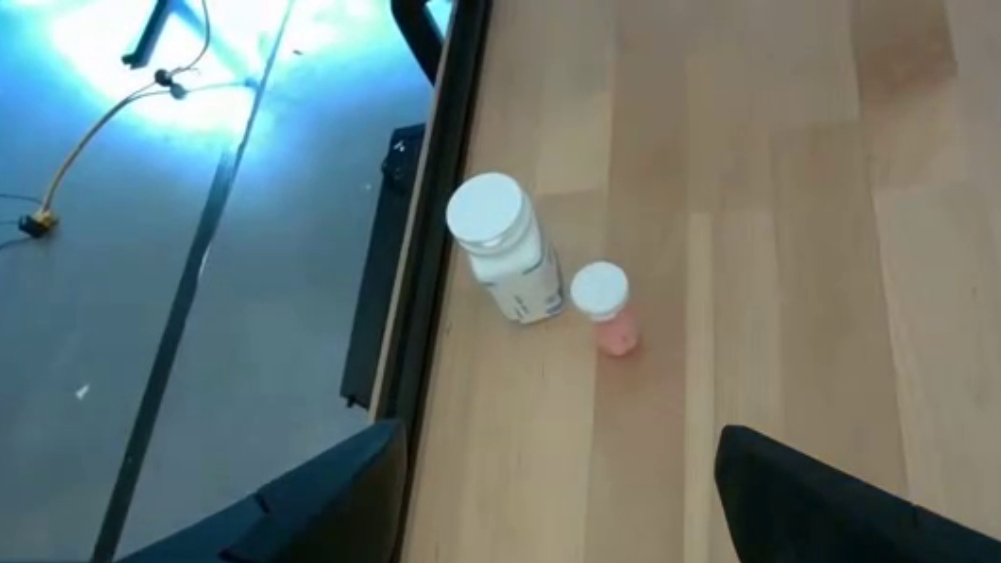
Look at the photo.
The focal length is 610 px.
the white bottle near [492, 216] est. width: 3.7 cm
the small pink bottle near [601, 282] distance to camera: 28.2 cm
